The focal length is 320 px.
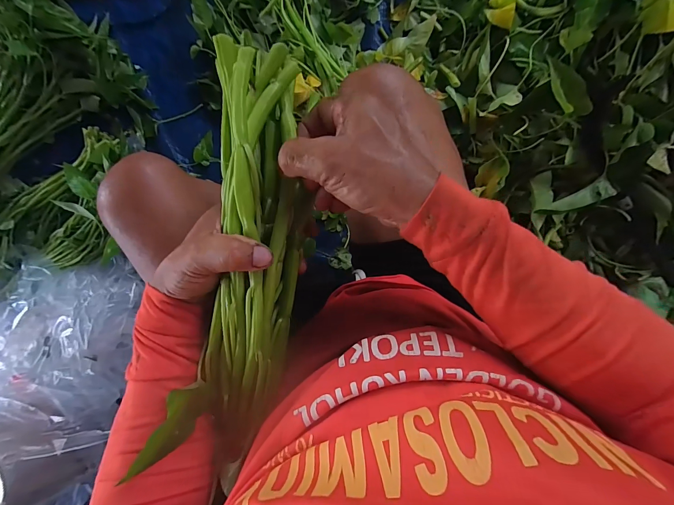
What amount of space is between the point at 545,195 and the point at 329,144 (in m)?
0.557

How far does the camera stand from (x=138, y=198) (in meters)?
0.353

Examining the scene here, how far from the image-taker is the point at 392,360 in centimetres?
26.6

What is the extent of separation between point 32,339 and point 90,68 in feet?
2.046

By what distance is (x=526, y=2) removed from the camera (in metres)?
0.597

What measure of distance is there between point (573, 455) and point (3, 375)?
970 mm

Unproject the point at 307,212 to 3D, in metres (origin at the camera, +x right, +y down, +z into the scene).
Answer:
(-0.029, -0.039, 0.320)

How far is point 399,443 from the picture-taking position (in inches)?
8.07

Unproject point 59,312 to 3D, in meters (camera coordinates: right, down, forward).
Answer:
(-0.575, 0.124, 0.673)

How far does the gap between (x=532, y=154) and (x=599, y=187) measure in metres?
0.129

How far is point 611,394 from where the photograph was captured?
223 mm

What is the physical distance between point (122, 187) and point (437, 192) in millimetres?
331

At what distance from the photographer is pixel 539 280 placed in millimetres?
222

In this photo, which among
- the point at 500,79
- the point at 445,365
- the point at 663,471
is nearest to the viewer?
the point at 663,471

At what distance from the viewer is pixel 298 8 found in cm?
62.7

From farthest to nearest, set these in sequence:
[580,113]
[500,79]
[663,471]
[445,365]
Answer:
[500,79] → [580,113] → [445,365] → [663,471]

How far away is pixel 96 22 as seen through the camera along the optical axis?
2.503 ft

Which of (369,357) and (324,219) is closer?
(369,357)

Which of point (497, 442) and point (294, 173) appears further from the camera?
point (294, 173)

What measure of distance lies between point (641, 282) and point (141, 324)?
33.69 inches

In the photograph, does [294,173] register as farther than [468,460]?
Yes

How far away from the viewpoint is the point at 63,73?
71.2cm

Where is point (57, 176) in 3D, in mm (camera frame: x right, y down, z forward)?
(-664, -182, 772)
